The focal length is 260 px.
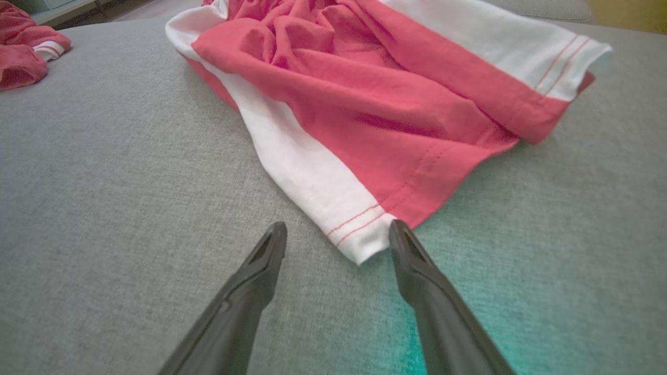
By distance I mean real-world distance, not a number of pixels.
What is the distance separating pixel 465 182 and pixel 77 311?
7.27 inches

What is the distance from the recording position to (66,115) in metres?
0.182

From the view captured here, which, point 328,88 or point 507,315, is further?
point 328,88

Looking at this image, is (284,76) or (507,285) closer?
(507,285)

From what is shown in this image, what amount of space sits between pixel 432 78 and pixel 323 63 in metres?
0.061

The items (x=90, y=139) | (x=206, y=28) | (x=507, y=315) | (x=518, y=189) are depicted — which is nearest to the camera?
(x=507, y=315)

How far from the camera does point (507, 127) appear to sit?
122mm

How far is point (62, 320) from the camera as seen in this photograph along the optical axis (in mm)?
105

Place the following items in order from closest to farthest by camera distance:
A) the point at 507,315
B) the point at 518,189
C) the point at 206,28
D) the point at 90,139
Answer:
the point at 507,315, the point at 518,189, the point at 90,139, the point at 206,28

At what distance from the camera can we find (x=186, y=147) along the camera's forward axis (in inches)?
5.91

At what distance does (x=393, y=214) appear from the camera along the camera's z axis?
0.367ft

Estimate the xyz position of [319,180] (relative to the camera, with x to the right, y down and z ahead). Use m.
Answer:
(-0.007, -0.013, 0.120)

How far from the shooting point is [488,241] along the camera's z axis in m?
0.109

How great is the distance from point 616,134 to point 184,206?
9.49 inches

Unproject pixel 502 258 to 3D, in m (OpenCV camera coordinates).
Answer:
(0.069, 0.021, 0.105)

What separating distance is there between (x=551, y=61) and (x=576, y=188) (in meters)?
0.060

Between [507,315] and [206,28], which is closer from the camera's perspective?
[507,315]

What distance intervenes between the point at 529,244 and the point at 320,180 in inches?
3.72

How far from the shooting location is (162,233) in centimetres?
12.1

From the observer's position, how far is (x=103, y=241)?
12.2 centimetres

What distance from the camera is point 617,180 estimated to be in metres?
0.121

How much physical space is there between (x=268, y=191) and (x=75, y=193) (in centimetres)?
11.2

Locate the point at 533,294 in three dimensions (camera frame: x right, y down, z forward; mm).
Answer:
(77, 33, 97)
